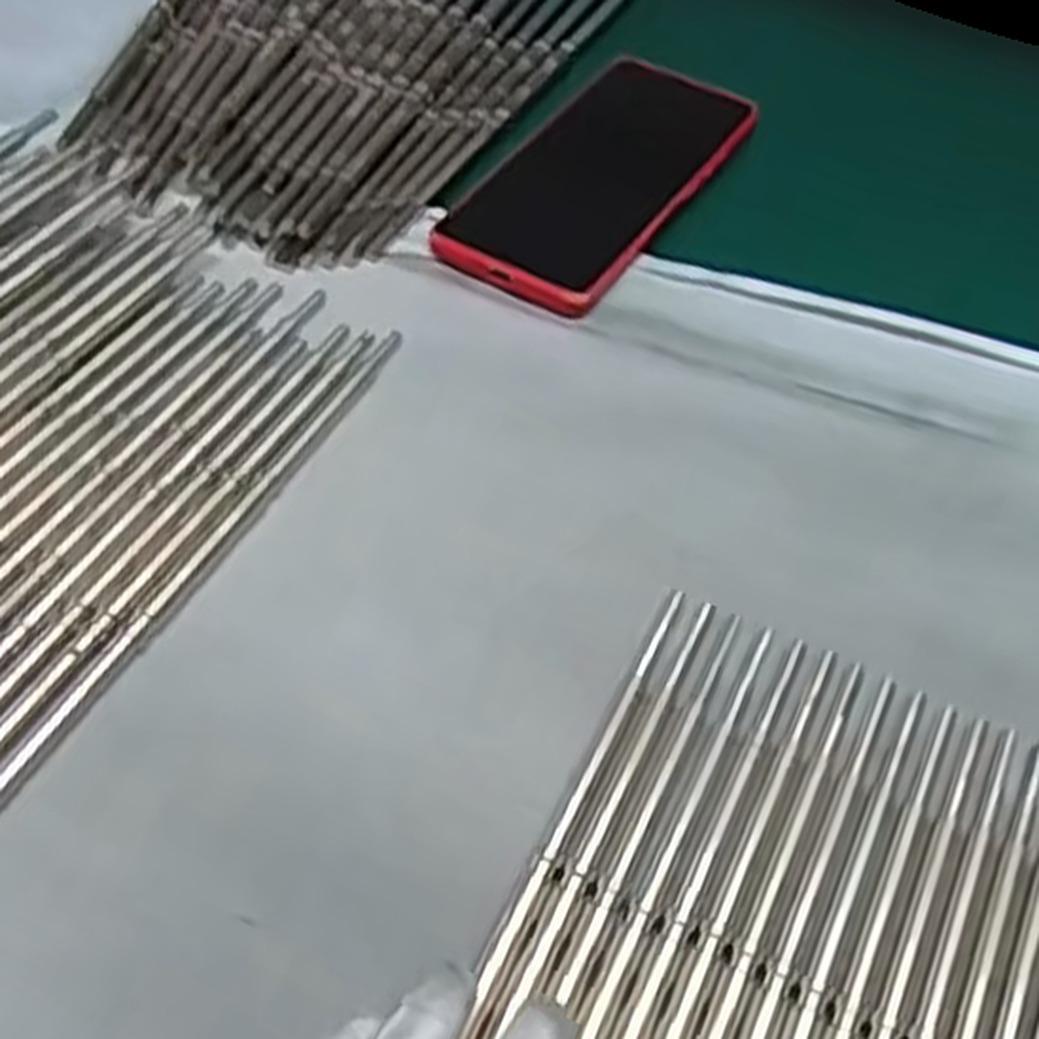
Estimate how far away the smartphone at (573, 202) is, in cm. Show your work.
Edges: (695, 80), (491, 286)
Physical size parallel to the image plane ≈ 12.7 cm
Size in pixels = √((695 − 491)² + (286 − 80)²) = 290 px
Focal length ≈ 1320 px
Distance = focal length × physical size / size in pixels = 1320 × 12.7 / 290 = 57.8 cm
